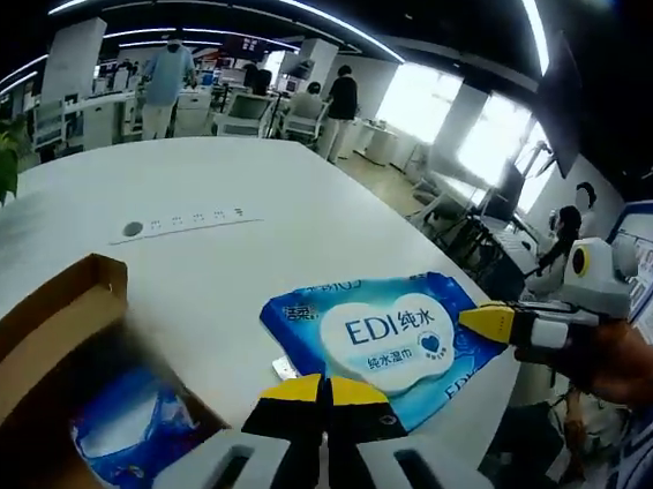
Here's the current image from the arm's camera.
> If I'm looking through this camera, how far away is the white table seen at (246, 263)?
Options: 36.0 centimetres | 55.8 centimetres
36.0 centimetres
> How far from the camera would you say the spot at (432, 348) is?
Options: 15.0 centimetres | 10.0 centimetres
15.0 centimetres
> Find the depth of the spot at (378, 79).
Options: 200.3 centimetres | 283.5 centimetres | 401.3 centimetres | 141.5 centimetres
401.3 centimetres
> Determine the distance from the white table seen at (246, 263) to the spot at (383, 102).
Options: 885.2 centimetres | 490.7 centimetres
490.7 centimetres
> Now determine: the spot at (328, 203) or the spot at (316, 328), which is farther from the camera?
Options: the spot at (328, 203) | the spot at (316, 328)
the spot at (328, 203)
